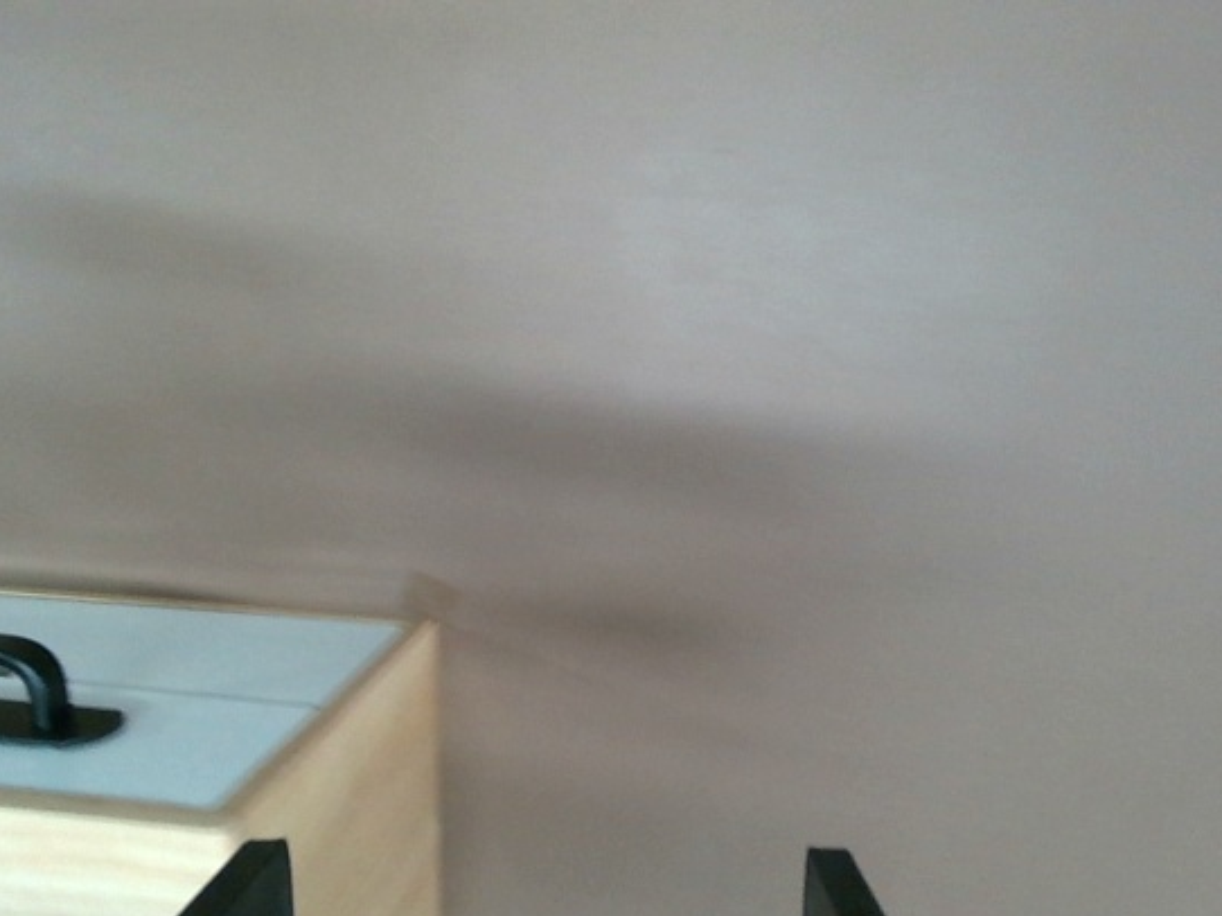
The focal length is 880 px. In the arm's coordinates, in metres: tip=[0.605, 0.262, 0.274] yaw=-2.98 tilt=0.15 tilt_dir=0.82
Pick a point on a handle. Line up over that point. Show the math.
Handle: pixel (19, 655)
Where the gripper would land: (654, 550)
Gap right in the image ≈ -0.215 m
Gap up in the image ≈ -0.008 m
Image right, in the arm's axes = (cos(yaw), sin(yaw)) = (cos(-2.98), sin(-2.98)) = (-0.987, -0.161)
Image up, in the arm's axes = (-sin(yaw), cos(yaw)) = (0.161, -0.987)
Move = gap right × image right + gap up × image up = -0.215 × (-0.987, -0.161) + (-0.008) × (0.161, -0.987) = (0.211, 0.043) m
Goal = tip + move = (0.605, 0.262) + (0.211, 0.043) = (0.816, 0.305) m
Length of the move = √(0.211² + 0.043²) = 0.215 m
Lined up already (within 0.02 m)? 0.215 ≥ 0.02, so no
